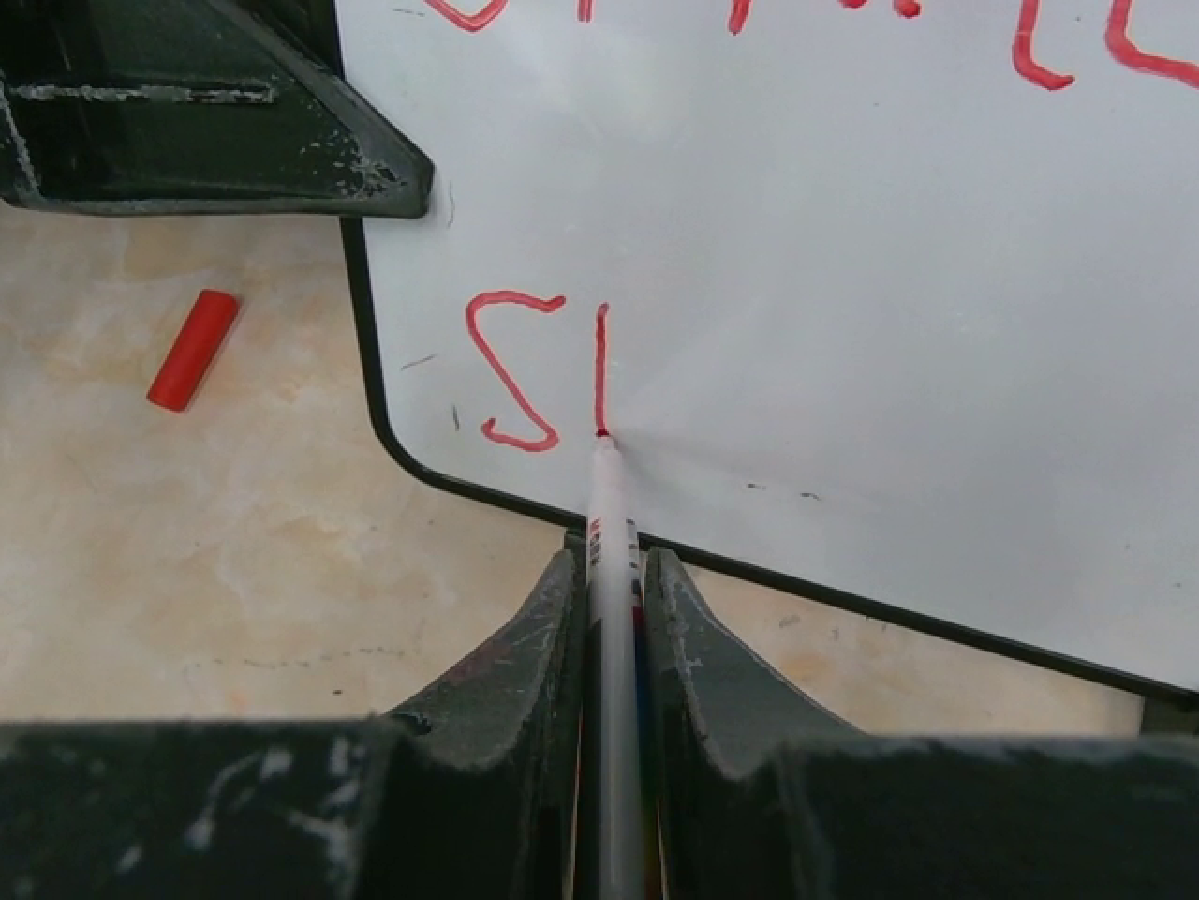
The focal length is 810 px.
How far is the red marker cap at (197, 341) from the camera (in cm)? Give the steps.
True span ≈ 4.2 cm
Opposite edges: (164, 406), (223, 293)
Span in pixels = √((223 - 164)² + (406 - 293)²) = 127 px
Depth = focal length × true span / span in pixels = 810 × 4.2 / 127 = 26.8 cm
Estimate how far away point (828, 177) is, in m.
0.151
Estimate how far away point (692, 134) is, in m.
0.155
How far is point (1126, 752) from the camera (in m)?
0.034
